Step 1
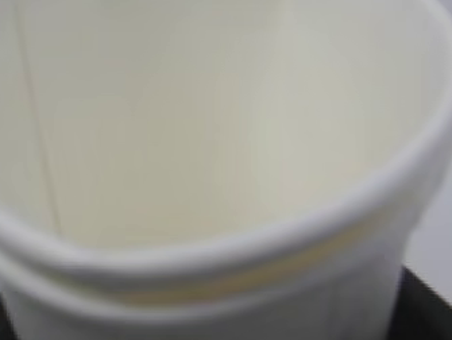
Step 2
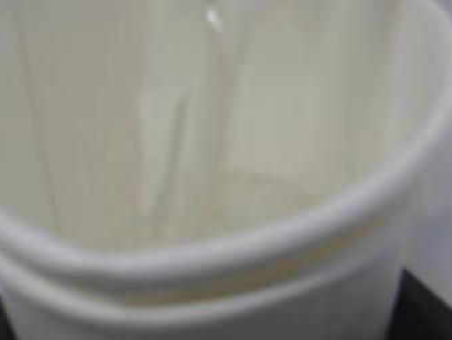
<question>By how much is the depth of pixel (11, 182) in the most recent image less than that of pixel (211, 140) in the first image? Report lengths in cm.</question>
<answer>3.2 centimeters</answer>
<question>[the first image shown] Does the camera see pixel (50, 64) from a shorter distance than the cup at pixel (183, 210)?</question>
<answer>yes</answer>
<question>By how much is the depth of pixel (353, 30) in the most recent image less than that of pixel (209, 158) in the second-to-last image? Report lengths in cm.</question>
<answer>3.0 centimeters</answer>
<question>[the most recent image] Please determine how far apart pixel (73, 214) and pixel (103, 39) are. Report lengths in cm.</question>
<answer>about 3.1 centimeters</answer>
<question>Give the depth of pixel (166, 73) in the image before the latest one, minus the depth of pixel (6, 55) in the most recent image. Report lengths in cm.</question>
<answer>2.6 centimeters</answer>
